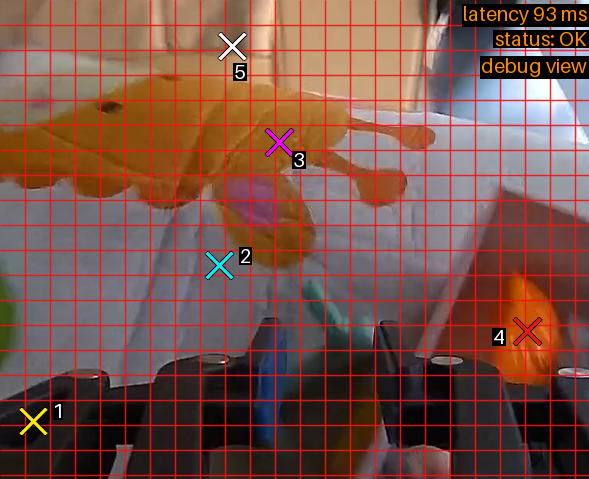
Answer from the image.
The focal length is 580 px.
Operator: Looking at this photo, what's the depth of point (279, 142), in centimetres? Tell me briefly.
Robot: 32.7 centimeters, roughly.
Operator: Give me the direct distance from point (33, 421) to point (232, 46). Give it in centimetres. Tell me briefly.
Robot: Best guess: 78.6 centimeters.
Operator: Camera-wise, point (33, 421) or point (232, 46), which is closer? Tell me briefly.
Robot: Point (33, 421) is the nearer one.
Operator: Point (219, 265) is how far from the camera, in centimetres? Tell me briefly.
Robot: Its depth is about 27.8 centimeters.
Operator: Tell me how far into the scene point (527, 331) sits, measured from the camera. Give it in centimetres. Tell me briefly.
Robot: Roughly 21.0 centimeters from the viewpoint.
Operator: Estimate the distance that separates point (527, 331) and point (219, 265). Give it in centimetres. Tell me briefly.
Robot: Looks like 14.4 centimeters.
